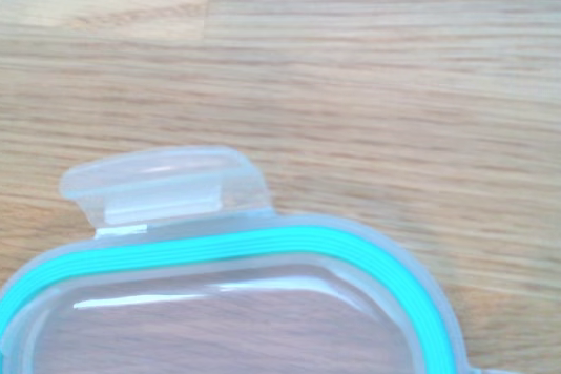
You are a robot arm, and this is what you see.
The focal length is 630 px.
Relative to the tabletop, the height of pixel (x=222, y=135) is 0 mm.
